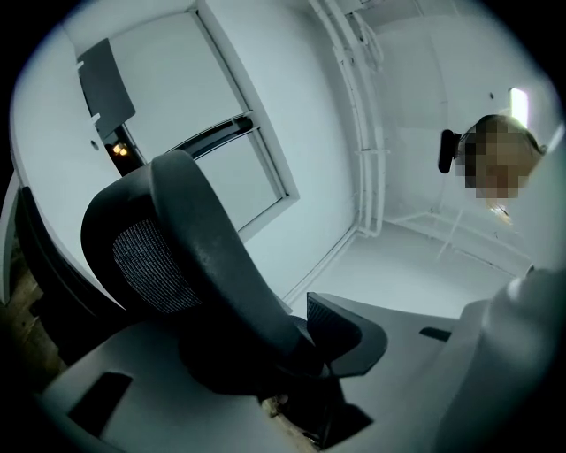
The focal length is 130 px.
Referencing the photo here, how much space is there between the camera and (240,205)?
3.656 feet

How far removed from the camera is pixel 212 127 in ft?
2.484

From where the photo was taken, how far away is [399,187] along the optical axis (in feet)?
5.796

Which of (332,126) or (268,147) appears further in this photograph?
(332,126)

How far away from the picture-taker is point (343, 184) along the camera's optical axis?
1.608 m

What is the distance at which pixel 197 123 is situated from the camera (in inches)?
26.82

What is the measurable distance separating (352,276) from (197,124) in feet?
7.831

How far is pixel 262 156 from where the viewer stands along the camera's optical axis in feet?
3.529

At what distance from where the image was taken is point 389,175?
1777 millimetres

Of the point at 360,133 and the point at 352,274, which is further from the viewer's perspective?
the point at 352,274

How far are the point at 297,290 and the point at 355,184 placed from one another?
170.7cm

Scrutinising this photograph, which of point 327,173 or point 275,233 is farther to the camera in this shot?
point 327,173

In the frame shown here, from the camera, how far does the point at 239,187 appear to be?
1056 mm

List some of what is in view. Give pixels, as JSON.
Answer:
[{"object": "chair", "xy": [203, 257]}]

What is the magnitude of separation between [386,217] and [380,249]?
0.547m

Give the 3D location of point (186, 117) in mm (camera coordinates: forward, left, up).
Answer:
(621, 639, 738)

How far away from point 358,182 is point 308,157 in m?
1.039

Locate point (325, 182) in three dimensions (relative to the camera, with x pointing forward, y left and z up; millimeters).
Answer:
(1378, -460, 494)
